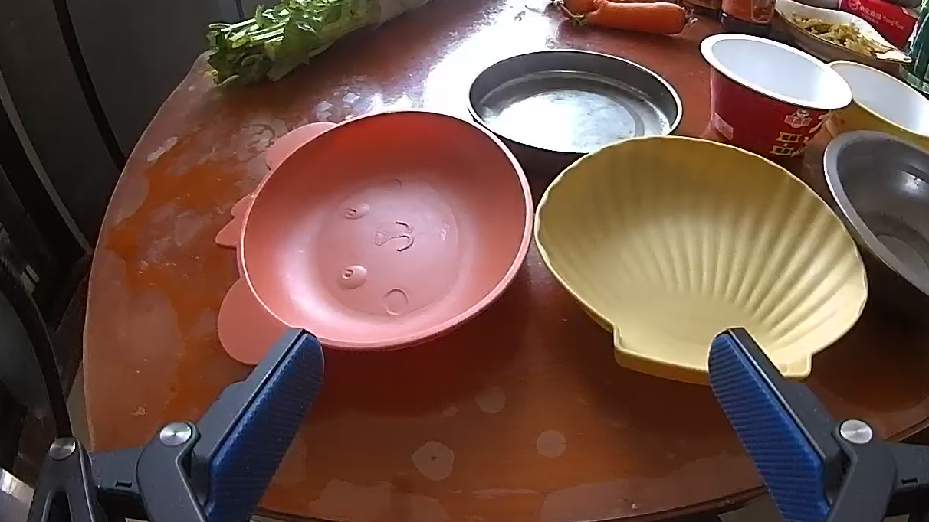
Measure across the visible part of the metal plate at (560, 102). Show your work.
Real span ≈ 14.0 cm
Edges: (470, 105), (681, 105)
Span in the image = 681 - 470 = 211 px
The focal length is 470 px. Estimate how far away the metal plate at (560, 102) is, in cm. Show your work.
Depth = focal length * real span / span in the image = 470 * 14.0 / 211 = 31.2 cm
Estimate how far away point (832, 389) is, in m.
0.156
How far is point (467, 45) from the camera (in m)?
0.411
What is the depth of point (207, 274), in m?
0.201
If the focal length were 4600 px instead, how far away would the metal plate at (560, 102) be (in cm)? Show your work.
Depth = focal length * real span / span in the image = 4600 * 14.0 / 211 = 305.2 cm
